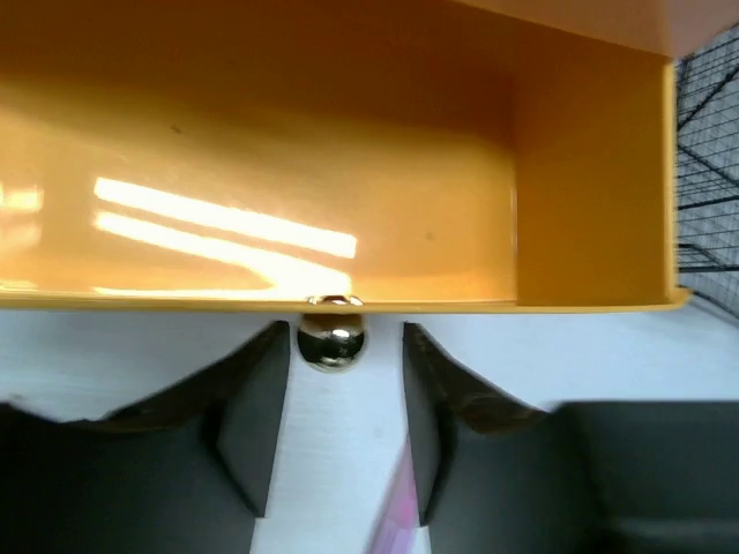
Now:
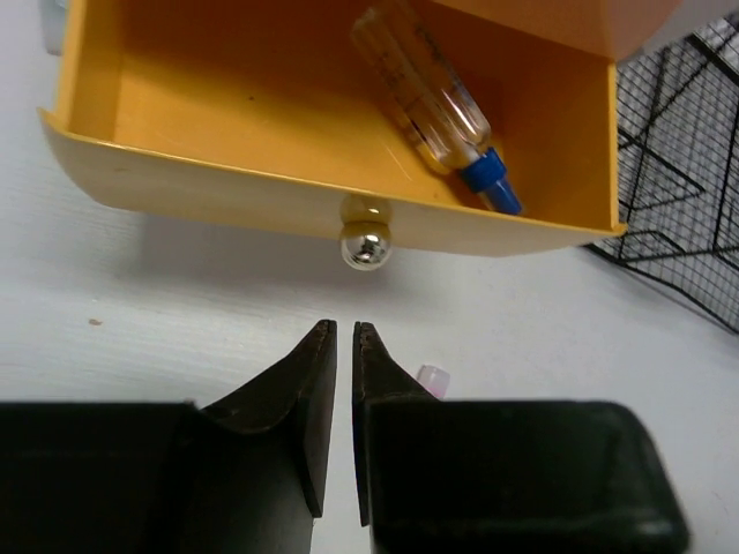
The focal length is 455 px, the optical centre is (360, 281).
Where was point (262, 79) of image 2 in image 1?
[191, 101]
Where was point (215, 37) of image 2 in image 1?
[120, 47]
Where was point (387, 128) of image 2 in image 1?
[365, 155]
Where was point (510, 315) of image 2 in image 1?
[522, 344]
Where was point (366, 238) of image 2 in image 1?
[333, 334]
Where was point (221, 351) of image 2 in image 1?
hidden
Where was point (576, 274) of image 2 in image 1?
hidden
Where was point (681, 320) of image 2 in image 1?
[713, 331]
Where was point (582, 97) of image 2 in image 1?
[625, 111]
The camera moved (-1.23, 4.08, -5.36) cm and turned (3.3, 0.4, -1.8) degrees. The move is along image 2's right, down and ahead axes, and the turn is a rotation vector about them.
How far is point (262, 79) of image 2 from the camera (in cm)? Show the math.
Same point in image 1: (191, 101)
Lens distortion: small
Corrected for the turn = (191, 101) rotated by (-3.3, -0.4, 1.8) degrees = (196, 125)
Parallax in x = 196 − 262 = -66 px
Pixels from centre = 196 − 360 = -164 px
Depth = (focal length × move right − pixels from centre × move ahead) / parallax = (455 × (-1.23) − (-164) × (-5.36)) / (-66) = (-559.65 − 879.04) / (-66) = -1438.69 / (-66) = 21.8 cm
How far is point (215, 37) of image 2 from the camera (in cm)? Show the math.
Same point in image 1: (120, 47)
Lens distortion: small
Corrected for the turn = (120, 47) rotated by (-3.3, -0.4, 1.8) degrees = (130, 71)
Parallax in x = 130 − 215 = -85 px
Pixels from centre = 130 − 360 = -230 px
Depth = (focal length × move right − pixels from centre × move ahead) / parallax = (455 × (-1.23) − (-230) × (-5.36)) / (-85) = (-559.65 − 1232.8) / (-85) = -1792.45 / (-85) = 21.1 cm
